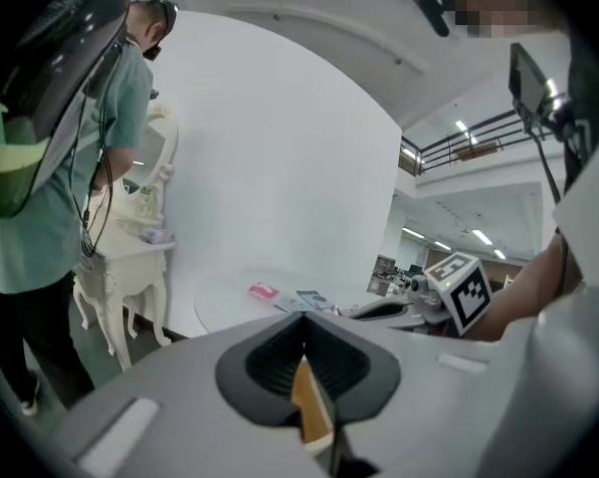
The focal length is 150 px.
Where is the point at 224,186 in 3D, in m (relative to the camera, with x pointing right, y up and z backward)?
(-0.414, 0.292, -0.768)

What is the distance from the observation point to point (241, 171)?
30.49 inches

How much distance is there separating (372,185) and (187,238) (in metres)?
1.168

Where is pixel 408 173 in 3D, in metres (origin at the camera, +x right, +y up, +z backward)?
(2.147, 1.318, -2.469)

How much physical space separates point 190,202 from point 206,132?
17.25 inches

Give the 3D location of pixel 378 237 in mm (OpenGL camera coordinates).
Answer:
(519, 11, -926)

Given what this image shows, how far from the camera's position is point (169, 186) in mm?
713

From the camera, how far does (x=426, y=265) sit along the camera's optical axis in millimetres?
4459

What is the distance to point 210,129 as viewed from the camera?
0.723 meters

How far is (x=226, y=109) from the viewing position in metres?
0.723

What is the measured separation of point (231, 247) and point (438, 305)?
85.7cm

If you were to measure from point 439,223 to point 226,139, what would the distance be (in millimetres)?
5166

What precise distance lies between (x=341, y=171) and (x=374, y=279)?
346.4 cm

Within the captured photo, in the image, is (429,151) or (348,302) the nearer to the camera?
(348,302)

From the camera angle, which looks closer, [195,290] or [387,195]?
[195,290]

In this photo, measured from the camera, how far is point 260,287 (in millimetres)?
512

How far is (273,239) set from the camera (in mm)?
825

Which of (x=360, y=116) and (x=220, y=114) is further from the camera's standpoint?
(x=360, y=116)

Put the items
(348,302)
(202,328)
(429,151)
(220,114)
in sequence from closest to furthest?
1. (348,302)
2. (220,114)
3. (202,328)
4. (429,151)

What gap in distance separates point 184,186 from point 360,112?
1.238 metres

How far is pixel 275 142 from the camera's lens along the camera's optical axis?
78.7cm

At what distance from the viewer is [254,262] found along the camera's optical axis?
2.689ft

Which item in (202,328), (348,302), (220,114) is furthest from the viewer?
(202,328)
